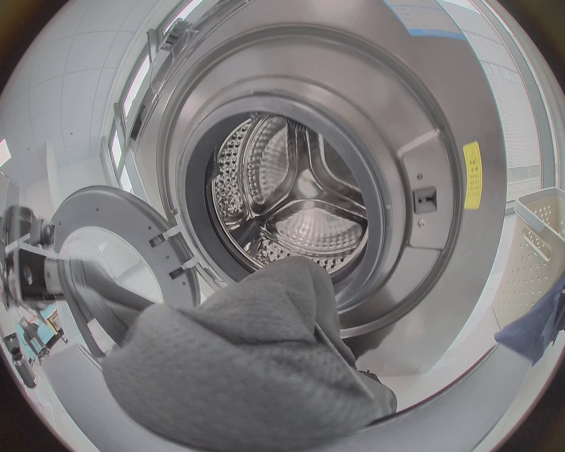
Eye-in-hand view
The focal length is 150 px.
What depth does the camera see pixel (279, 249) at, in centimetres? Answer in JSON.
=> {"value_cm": 54.0}
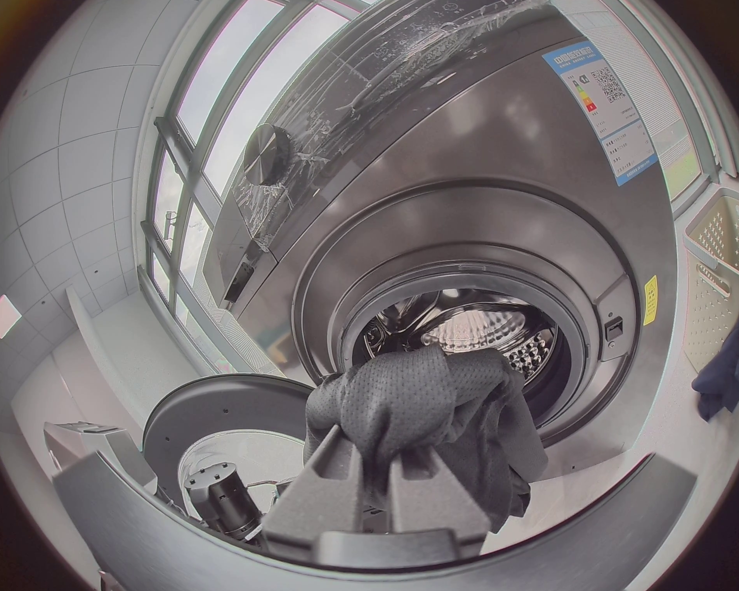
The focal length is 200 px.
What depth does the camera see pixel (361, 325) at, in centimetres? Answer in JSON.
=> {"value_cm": 22.8}
